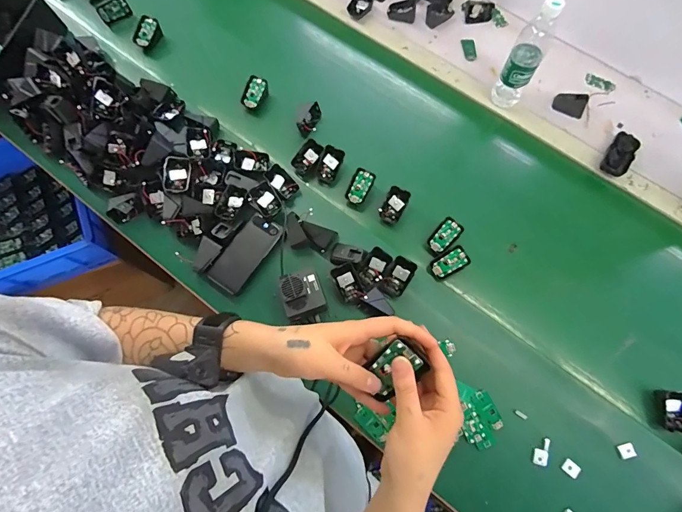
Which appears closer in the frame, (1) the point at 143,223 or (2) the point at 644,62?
(1) the point at 143,223

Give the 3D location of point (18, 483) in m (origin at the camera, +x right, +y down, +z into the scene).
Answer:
(-0.150, 0.106, 0.183)

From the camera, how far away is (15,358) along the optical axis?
0.262 m

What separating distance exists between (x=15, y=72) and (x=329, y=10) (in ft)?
2.283

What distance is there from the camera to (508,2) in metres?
0.931

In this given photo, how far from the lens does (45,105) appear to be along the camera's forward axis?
778 mm

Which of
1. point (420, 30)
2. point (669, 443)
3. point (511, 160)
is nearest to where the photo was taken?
point (669, 443)

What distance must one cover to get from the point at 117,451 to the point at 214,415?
0.279 feet

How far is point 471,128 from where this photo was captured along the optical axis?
826mm

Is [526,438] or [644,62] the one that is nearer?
[526,438]

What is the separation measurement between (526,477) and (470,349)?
215 mm

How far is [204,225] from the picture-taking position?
72.3cm

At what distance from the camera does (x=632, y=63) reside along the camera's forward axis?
88.0 centimetres

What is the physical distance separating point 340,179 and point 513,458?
596 mm

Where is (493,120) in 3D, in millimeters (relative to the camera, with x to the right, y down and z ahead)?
(342, -303, 824)

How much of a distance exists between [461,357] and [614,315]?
306mm

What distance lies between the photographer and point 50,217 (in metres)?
1.107

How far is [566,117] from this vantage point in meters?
0.835

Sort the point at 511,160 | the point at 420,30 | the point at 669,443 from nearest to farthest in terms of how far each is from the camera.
the point at 669,443 → the point at 511,160 → the point at 420,30

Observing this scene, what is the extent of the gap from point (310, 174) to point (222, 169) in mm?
177

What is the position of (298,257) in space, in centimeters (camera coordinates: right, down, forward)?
(-8.0, 0.3, 72.8)

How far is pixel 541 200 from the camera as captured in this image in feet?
2.489
